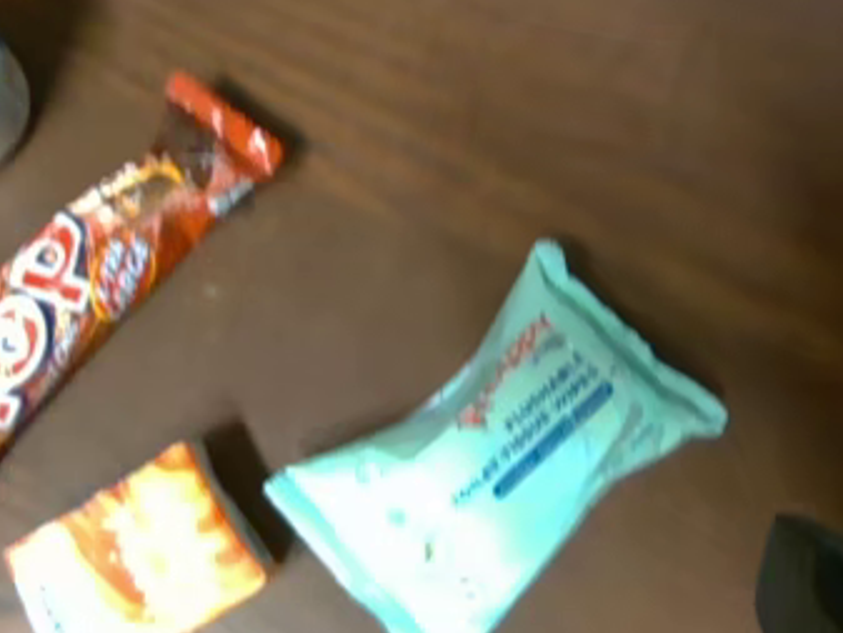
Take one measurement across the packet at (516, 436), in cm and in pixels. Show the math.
Real size ≈ 12.3 cm
Opposite edges: (352, 595), (629, 328)
Size in pixels = √((629 − 352)² + (595 − 328)²) = 385 px
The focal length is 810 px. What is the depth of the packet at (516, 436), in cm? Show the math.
Depth = focal length × real size ÷ size in pixels = 810 × 12.3 ÷ 385 = 25.9 cm
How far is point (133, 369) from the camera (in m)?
0.300
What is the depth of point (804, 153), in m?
0.293
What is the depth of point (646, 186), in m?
0.297
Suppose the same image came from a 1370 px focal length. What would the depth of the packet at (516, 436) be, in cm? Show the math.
Depth = focal length × real size ÷ size in pixels = 1370 × 12.3 ÷ 385 = 43.8 cm
